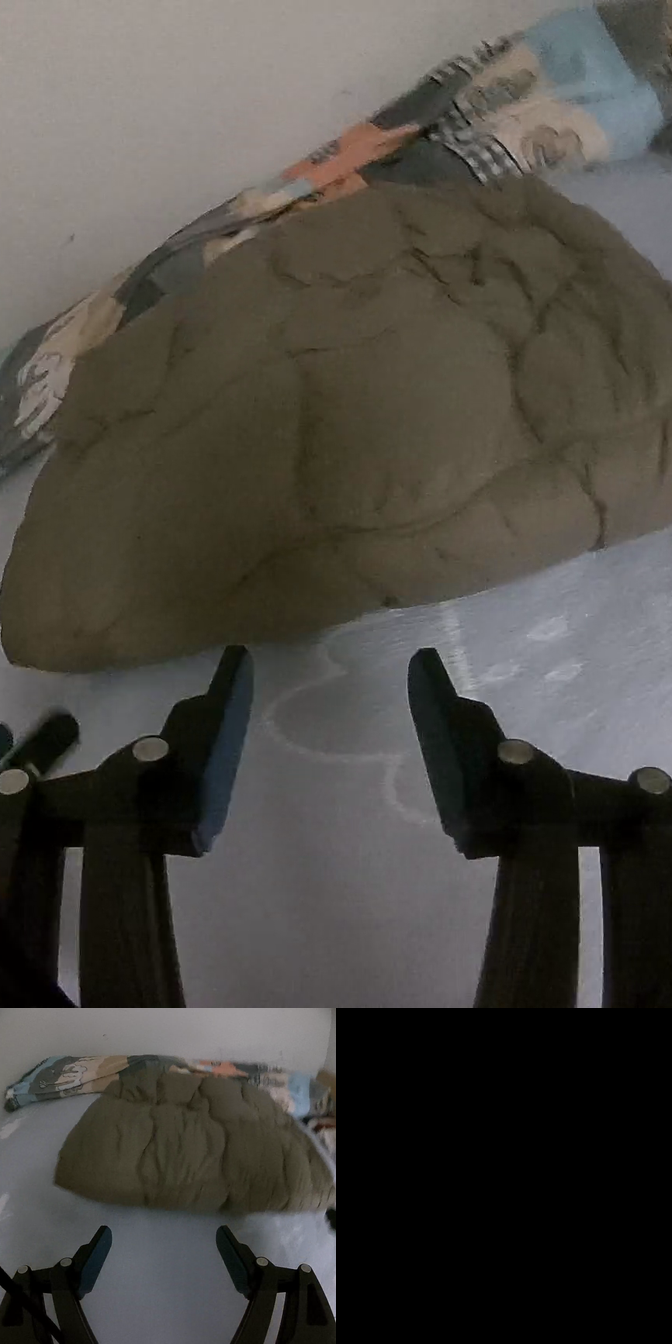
The pale blue bed sheet at column 154, row 1273 is at a depth of 18.0cm.
The camera is separated from pixel column 43, row 1218 by 20.7cm.
Of the olive quilted puffer jacket at column 192, row 1149 and the rolled patchwork blanket at column 79, row 1076, the one with the larger depth is the rolled patchwork blanket.
Looking through the camera, pixel column 58, row 1179 is about 19.3cm away.
Of pixel column 129, row 1064 and pixel column 264, row 1152, the one nearer the lens is pixel column 264, row 1152.
Pixel column 258, row 1242 has a depth from the camera of 21.5cm.
